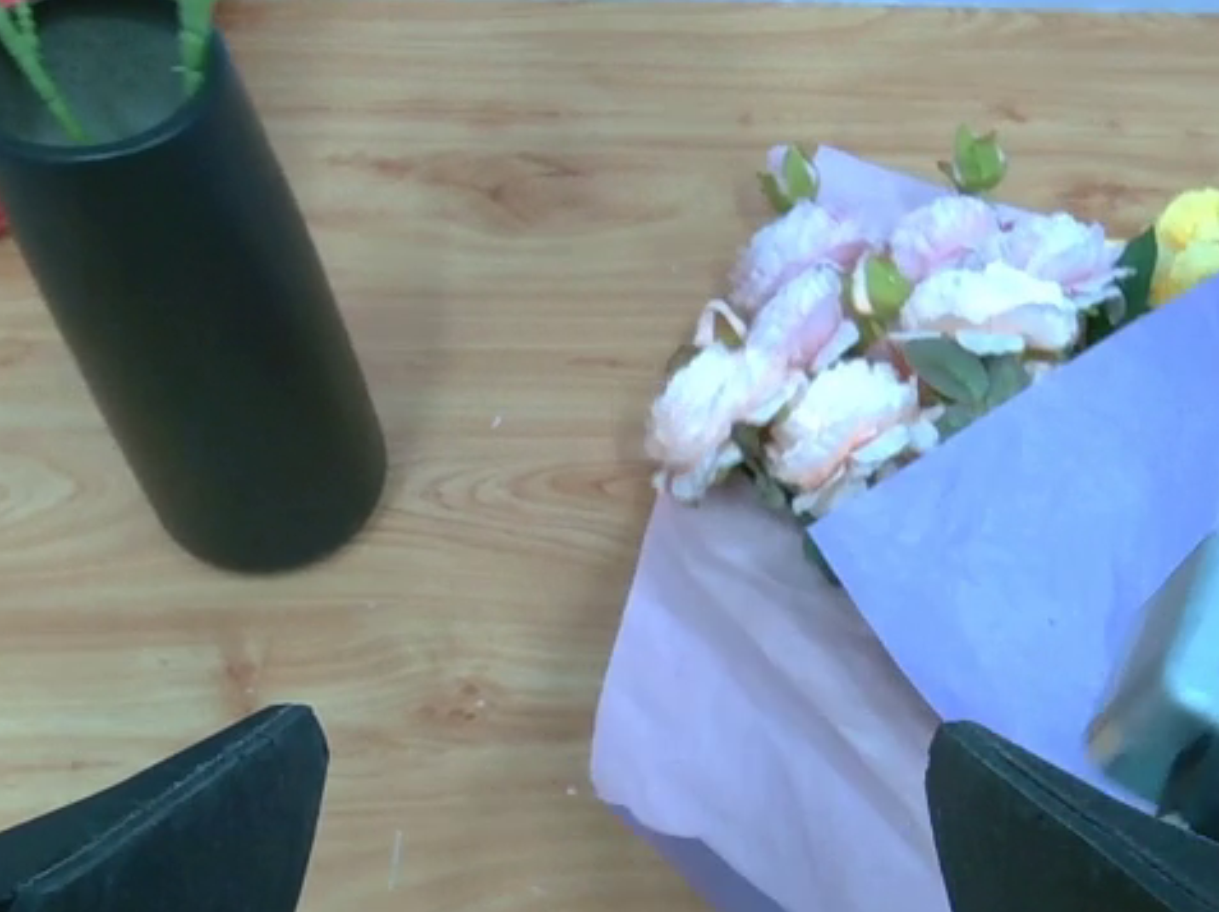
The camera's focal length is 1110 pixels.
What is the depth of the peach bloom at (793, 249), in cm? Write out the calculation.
Real span ≈ 6.0 cm
Edges: (731, 280), (853, 221)
Apparent span = √((853 - 731)² + (280 - 221)²) = 136 px
Distance from the camera = focal length · real span / apparent span = 1110 · 6.0 / 136 = 49.0 cm
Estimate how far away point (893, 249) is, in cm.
50.2
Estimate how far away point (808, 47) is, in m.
0.617
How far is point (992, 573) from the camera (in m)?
0.404
